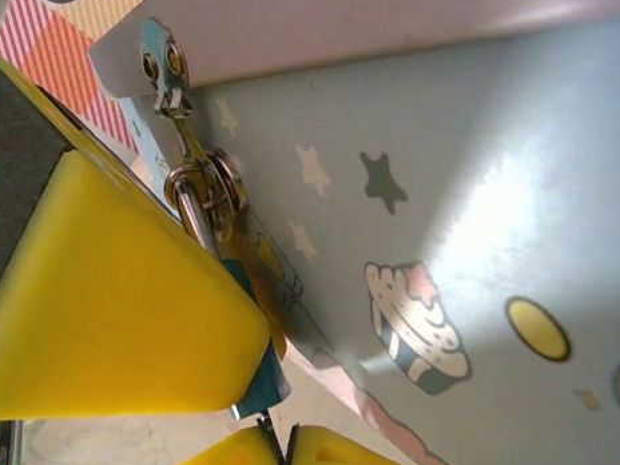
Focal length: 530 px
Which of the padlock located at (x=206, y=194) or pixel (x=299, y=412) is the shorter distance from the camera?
The padlock located at (x=206, y=194).
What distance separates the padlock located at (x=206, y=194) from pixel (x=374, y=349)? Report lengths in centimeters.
Approx. 4.0 centimeters.
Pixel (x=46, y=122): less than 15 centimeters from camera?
Yes.
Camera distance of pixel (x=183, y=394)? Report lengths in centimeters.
Approx. 7.3 centimeters.
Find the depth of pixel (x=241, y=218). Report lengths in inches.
Approx. 3.8 inches.
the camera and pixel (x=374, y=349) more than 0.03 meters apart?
Yes.
